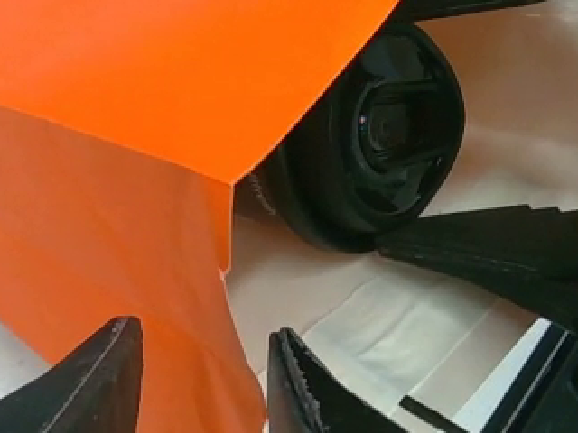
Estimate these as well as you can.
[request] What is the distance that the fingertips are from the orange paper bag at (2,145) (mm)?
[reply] 74 mm
